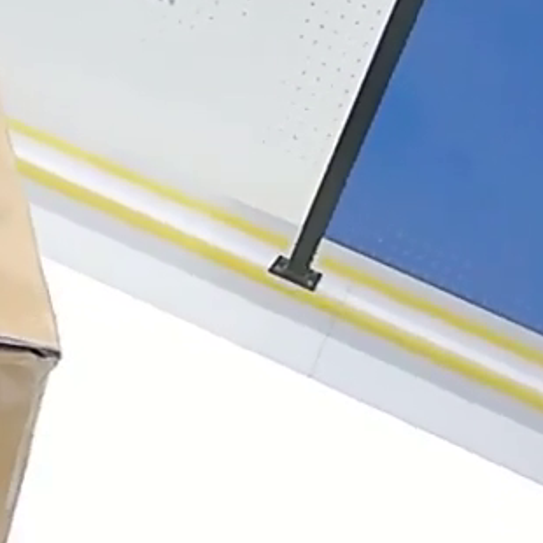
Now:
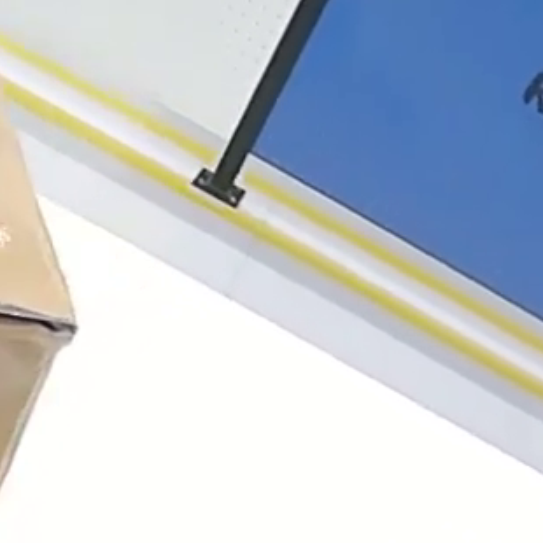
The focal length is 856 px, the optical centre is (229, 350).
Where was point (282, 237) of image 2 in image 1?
[362, 315]
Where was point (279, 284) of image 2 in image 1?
[362, 363]
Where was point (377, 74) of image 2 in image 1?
[444, 151]
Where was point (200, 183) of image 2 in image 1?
[276, 269]
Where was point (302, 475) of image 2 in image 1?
[339, 518]
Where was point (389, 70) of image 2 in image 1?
[455, 146]
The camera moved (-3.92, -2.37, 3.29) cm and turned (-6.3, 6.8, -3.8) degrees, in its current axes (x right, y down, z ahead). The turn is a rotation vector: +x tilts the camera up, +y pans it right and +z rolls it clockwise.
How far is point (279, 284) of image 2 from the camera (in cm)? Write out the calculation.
Same point in image 1: (362, 363)
Lens distortion: small
With the camera's turn undone = (362, 363) rotated by (6.3, -6.8, 3.8) degrees = (262, 274)
Parallax in x = 262 - 279 = -17 px
Pixels from centre = 262 - 229 = 33 px
Depth = (focal length × move right - pixels from centre × move ahead) / parallax = (856 × (-3.92) - 33 × 3.29) / (-17) = (-3355.52 - 108.57) / (-17) = -3464.09 / (-17) = 203.8 cm
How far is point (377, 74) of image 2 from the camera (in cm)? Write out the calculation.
Same point in image 1: (444, 151)
Lens distortion: too large to triangulate
Estimated depth ≈ 212.1 cm
